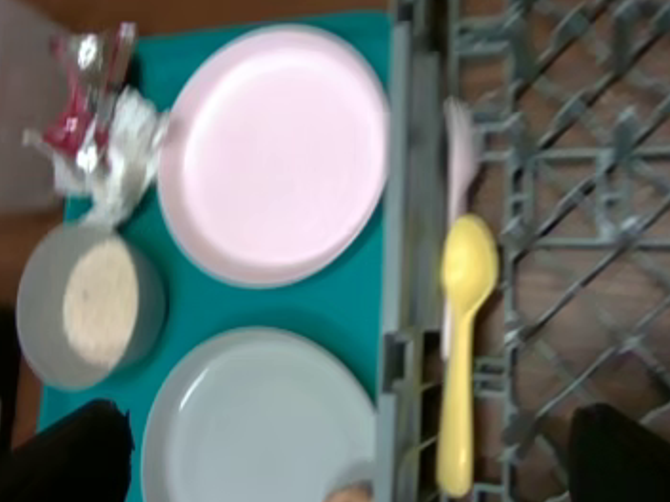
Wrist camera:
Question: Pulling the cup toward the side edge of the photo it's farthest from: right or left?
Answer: Right.

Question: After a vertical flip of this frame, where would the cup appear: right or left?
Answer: Left.

